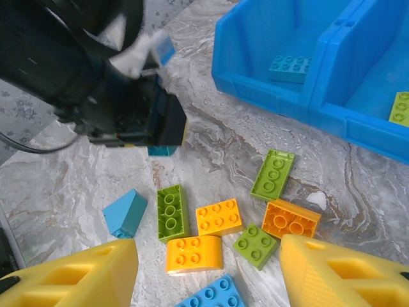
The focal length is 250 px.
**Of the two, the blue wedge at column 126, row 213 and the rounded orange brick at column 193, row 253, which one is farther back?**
blue wedge

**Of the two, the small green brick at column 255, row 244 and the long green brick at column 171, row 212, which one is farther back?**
long green brick

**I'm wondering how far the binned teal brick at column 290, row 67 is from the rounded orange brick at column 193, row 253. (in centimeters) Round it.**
29

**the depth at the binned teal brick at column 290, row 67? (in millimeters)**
363

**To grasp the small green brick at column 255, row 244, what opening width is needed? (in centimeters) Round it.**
3

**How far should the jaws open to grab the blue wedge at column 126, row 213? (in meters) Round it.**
0.06

